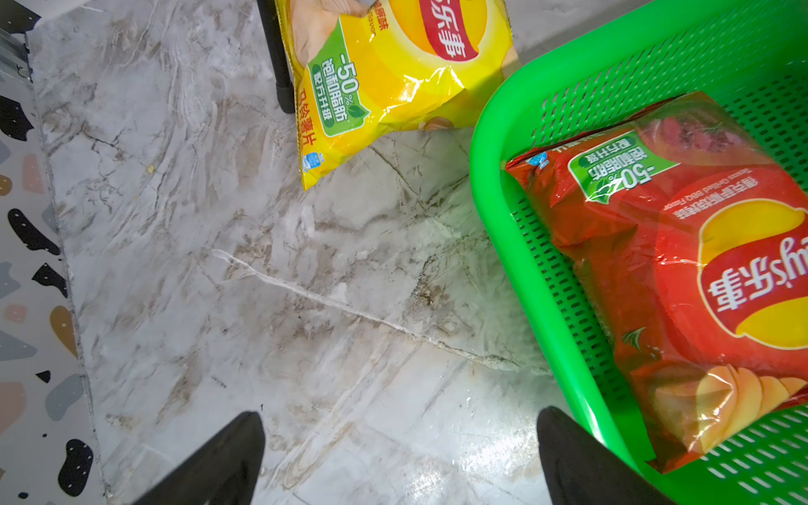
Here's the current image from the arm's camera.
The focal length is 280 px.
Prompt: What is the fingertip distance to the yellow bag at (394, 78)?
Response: 7.7 inches.

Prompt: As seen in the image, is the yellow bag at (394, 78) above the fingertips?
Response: Yes.

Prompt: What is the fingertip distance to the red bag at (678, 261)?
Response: 6.9 inches.

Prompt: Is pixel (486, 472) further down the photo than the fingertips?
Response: Yes.

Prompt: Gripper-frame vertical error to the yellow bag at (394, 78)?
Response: 4.2 inches up.

